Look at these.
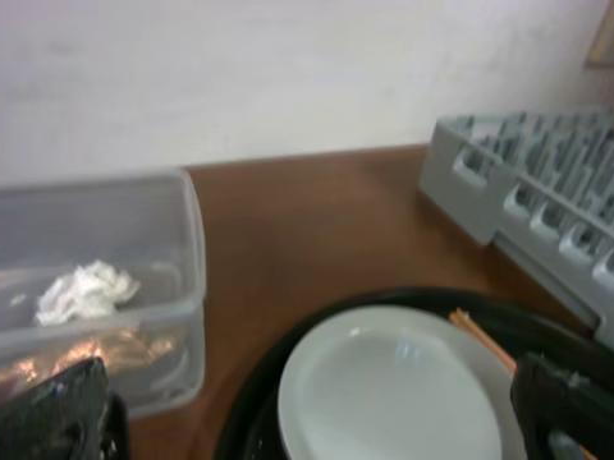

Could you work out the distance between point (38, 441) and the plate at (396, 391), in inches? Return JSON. {"result_in": 11.7}
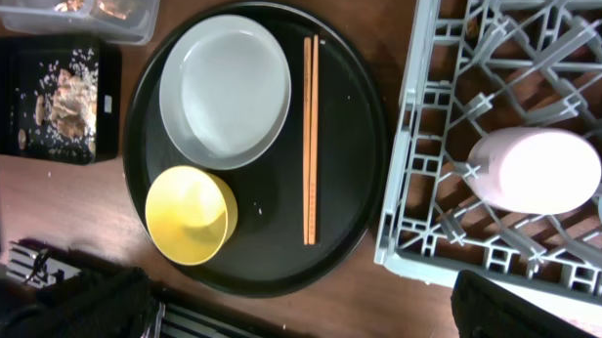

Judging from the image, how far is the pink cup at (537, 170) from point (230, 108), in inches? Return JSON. {"result_in": 12.9}
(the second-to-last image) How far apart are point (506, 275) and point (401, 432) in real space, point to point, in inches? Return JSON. {"result_in": 9.7}
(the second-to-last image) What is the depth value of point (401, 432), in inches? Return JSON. {"result_in": 11.9}
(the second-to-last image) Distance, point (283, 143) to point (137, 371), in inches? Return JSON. {"result_in": 17.2}
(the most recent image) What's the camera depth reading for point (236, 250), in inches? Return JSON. {"result_in": 16.3}
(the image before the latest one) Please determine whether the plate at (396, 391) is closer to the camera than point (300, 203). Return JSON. {"result": true}
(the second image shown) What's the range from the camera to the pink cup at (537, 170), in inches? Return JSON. {"result_in": 8.5}
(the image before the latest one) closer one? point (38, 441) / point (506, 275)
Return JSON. {"result": "point (38, 441)"}
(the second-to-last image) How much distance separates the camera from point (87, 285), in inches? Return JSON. {"result_in": 14.2}
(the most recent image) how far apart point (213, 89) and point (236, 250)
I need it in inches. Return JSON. {"result_in": 8.4}
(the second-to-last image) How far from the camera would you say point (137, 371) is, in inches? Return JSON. {"result_in": 12.2}
